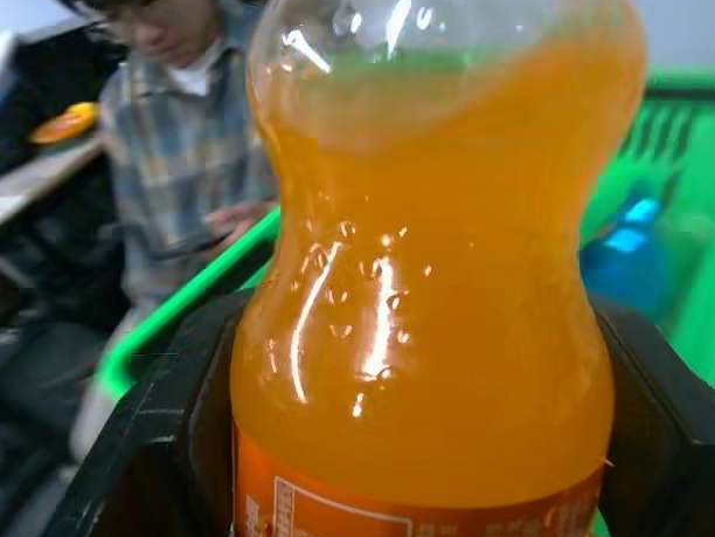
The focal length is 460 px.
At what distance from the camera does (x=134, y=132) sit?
848 millimetres

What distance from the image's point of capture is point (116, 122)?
85.6 centimetres

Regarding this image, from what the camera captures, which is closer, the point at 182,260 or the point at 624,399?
the point at 624,399

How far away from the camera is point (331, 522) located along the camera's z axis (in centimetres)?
5.7

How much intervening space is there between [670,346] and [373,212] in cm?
5.0

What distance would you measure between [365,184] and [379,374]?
0.027 metres

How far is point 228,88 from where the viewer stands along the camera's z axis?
807 millimetres

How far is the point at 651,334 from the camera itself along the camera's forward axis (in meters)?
0.072

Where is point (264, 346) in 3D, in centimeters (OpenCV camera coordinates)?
(-1.3, 1.1, 6.6)

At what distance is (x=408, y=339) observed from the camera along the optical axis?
0.201 ft

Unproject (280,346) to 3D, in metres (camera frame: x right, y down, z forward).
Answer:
(-0.011, 0.011, 0.065)

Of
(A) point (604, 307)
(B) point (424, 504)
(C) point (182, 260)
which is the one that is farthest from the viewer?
(C) point (182, 260)

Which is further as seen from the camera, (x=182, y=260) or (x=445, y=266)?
(x=182, y=260)

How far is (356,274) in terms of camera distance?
6.5cm

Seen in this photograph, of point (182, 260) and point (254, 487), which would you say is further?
point (182, 260)

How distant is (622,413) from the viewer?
6.7 centimetres

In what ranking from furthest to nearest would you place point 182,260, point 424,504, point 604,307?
point 182,260, point 604,307, point 424,504

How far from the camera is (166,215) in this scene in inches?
35.88

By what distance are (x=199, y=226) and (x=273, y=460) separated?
3.002 ft

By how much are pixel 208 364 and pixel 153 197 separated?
0.921 m

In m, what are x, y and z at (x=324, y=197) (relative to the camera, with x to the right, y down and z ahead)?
(-0.005, -0.011, 0.069)
